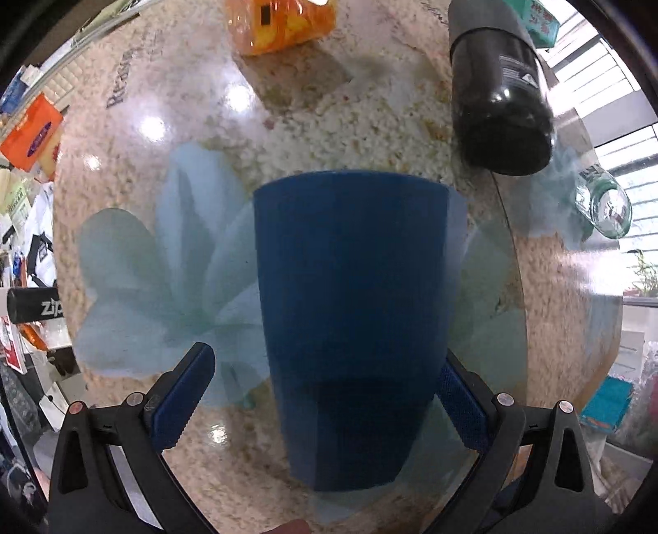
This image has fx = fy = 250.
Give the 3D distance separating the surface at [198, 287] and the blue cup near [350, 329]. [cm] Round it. 9 centimetres
